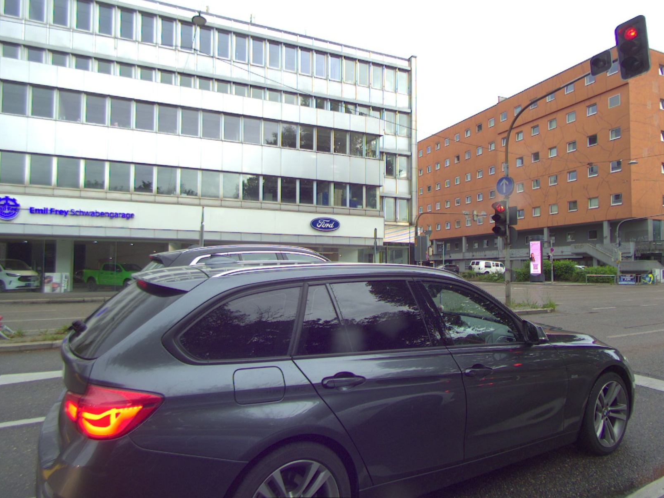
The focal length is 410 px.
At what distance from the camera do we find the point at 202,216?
78.7 feet

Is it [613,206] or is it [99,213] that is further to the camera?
[613,206]

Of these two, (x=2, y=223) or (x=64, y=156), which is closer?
(x=2, y=223)

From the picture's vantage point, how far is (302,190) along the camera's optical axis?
33.8 m

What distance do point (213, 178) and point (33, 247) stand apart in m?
18.5

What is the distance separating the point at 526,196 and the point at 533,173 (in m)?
3.26

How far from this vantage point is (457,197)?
77090mm

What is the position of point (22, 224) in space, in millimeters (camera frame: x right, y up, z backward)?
(-15908, 1200, -20286)

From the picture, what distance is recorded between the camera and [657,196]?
53.2 m

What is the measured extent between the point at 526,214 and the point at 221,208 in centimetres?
5333

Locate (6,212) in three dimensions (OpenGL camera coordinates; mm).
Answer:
(-16399, 1775, -19918)

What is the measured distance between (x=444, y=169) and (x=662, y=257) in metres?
37.3

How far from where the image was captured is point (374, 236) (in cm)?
2895

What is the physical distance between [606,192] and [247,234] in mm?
48762

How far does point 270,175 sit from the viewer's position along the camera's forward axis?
2726 centimetres

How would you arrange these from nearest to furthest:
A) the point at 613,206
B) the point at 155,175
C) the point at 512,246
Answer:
the point at 155,175 → the point at 613,206 → the point at 512,246

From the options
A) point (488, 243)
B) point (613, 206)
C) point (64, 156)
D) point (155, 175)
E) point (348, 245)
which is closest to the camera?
point (64, 156)

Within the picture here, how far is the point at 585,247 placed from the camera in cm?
5220

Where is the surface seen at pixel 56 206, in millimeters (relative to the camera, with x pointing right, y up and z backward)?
(-14525, 2157, -20915)

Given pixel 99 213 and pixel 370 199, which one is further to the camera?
pixel 370 199

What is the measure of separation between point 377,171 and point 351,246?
6.05 metres

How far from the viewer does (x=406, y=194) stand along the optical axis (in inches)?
1360

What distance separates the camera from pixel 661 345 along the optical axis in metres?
7.60
